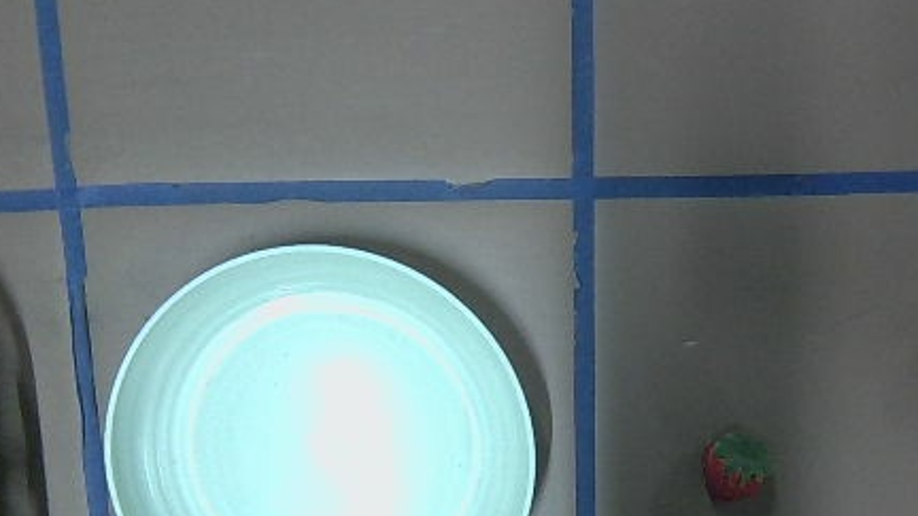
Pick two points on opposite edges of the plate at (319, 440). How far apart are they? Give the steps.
Actual size ≈ 19.7 cm
Opposite edges: (107, 436), (534, 465)
Size in pixels = √((534 − 107)² + (465 − 436)²) = 428 px
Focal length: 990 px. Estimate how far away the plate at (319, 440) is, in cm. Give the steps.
Depth = focal length × actual size ÷ size in pixels = 990 × 19.7 ÷ 428 = 45.6 cm
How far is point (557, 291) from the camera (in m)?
0.467
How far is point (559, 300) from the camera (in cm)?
46.8
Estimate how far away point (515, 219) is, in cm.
46.0
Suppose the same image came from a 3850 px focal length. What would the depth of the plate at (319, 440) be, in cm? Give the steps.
Depth = focal length × actual size ÷ size in pixels = 3850 × 19.7 ÷ 428 = 177.2 cm
